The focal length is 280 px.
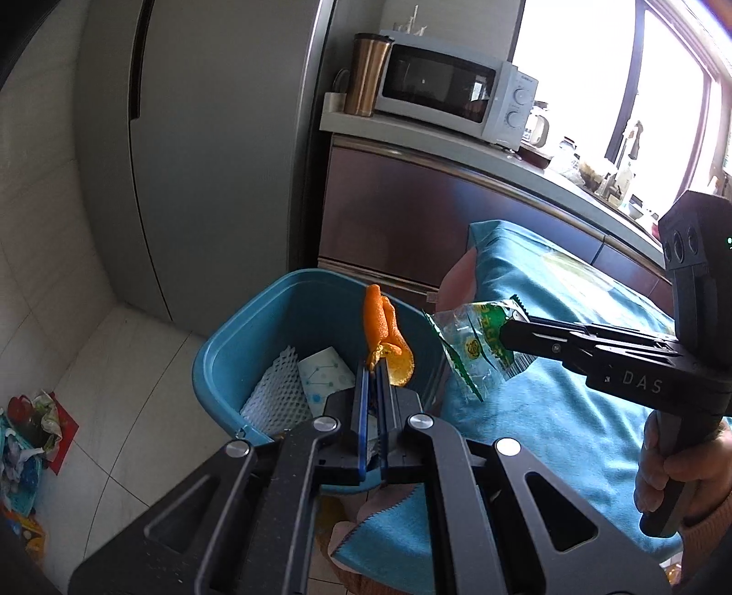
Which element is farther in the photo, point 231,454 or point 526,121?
point 526,121

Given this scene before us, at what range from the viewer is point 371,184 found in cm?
59.1

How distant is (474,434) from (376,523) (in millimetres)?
79

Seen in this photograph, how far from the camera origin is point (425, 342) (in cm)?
28.7

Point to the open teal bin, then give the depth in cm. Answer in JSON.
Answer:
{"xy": [215, 361], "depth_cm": 21.8}

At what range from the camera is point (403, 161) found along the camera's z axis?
0.545 meters

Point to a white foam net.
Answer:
(274, 393)

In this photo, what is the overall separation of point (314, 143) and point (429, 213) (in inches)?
11.89

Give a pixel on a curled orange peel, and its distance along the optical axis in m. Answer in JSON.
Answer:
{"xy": [382, 327], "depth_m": 0.164}

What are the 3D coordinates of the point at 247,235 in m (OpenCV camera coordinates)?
(-0.290, -0.143, 0.616)

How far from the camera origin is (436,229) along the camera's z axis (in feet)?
2.079

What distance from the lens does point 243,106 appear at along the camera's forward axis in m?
0.420

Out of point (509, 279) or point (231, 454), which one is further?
point (509, 279)

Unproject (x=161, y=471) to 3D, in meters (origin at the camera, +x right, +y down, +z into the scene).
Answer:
(-0.643, 0.541, 0.562)

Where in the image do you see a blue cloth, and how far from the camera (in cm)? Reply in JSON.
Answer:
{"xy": [549, 412], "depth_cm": 16.2}

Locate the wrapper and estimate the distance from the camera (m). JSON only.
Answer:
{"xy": [471, 348], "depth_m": 0.155}

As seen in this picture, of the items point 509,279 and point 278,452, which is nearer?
point 278,452

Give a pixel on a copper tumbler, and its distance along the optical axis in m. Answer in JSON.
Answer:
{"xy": [368, 75], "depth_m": 0.470}

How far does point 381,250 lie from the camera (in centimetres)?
69.7

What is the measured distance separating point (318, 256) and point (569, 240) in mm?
662

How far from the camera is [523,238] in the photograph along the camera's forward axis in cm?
38.1

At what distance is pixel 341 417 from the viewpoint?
86 mm

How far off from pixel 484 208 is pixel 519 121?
1.063 feet
